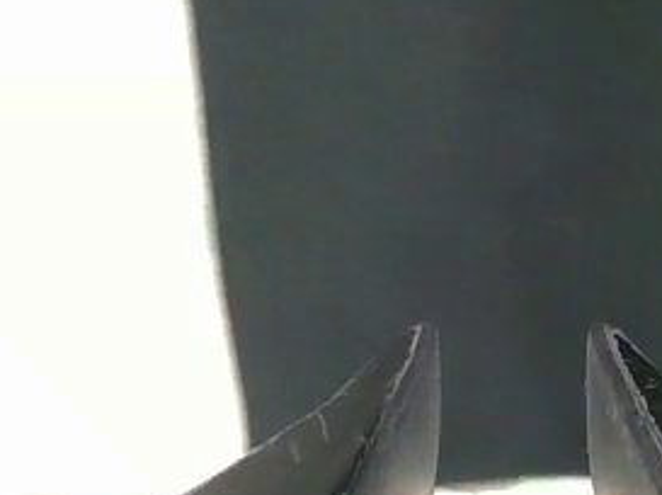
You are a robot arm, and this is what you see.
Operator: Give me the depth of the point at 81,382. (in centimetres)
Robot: 23.8
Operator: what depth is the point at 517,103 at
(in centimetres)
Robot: 19.2
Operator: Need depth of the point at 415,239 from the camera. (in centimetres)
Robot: 20.7
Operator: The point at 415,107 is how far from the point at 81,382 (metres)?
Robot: 0.104
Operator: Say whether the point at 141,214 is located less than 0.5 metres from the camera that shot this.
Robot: yes
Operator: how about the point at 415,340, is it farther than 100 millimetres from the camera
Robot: yes
